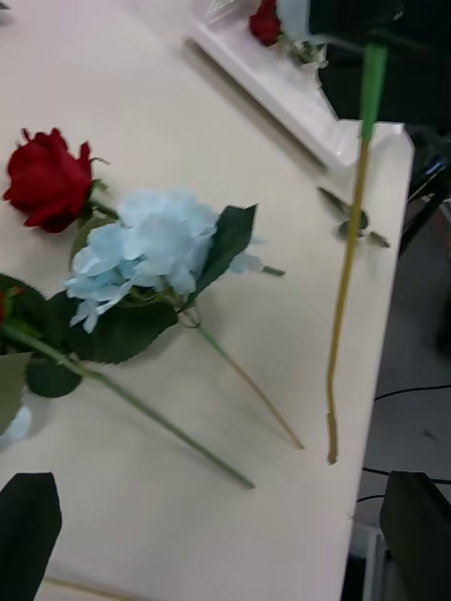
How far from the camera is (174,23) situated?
0.565 meters

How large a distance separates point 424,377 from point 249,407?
5.845 feet

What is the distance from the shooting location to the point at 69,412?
28.4 centimetres

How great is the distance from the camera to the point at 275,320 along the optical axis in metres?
0.433

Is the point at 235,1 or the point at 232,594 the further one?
the point at 235,1

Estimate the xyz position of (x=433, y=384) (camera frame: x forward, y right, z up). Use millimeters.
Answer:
(1848, 1062, -424)

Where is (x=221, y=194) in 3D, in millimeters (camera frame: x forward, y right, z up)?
(469, -3, 135)

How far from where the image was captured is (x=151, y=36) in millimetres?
523

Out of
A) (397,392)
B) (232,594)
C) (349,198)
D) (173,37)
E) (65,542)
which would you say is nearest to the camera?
(65,542)

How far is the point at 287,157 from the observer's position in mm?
583

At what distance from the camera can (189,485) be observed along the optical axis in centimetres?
30.9

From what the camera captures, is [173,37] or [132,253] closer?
[132,253]

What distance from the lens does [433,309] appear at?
2.125m

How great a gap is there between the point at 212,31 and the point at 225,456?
25.33 inches

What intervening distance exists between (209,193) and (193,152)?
0.210 ft

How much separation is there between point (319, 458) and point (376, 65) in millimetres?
362

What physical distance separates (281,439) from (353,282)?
274 mm

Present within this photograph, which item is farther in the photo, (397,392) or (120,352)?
(397,392)

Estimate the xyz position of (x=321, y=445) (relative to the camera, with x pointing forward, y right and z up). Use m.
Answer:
(0.397, 0.106, -0.157)

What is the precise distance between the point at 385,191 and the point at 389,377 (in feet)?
4.015

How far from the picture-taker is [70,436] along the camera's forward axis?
278mm

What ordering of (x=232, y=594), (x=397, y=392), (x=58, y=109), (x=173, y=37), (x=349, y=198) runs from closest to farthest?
(x=232, y=594) → (x=58, y=109) → (x=173, y=37) → (x=349, y=198) → (x=397, y=392)

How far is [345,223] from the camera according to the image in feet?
1.917
